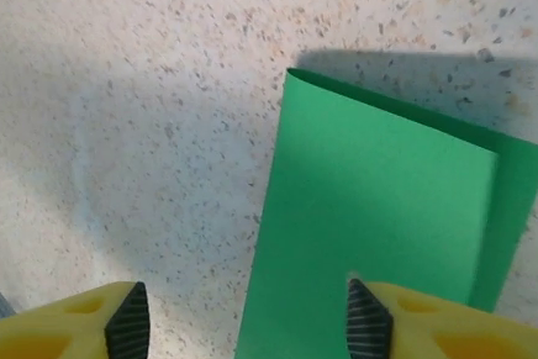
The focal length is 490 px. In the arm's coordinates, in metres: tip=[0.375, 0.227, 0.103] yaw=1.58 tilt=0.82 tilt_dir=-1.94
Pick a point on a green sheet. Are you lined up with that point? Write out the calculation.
Green sheet: at (394, 191)
Where the gripper would land, going straight down: (428, 204)
Offset right in the picture ≈ -0.012 m
Offset up in the picture ≈ 0.001 m
Picture right, in the arm's axes = (cos(yaw), sin(yaw)) = (cos(1.58), sin(1.58)) = (-0.009, 1.000)
Picture up, in the arm's axes = (-sin(yaw), cos(yaw)) = (-1.000, -0.009)
Move = offset right × picture right + offset up × picture up = -0.012 × (-0.009, 1.000) + 0.001 × (-1.000, -0.009) = (-0.001, -0.012) m
Target = tip + move = (0.375, 0.227) + (-0.001, -0.012) = (0.374, 0.215) m
Length of the move = √((-0.001)² + (-0.012)²) = 0.012 m
Lined up (within 0.02 m)? 0.012 < 0.02, so yes
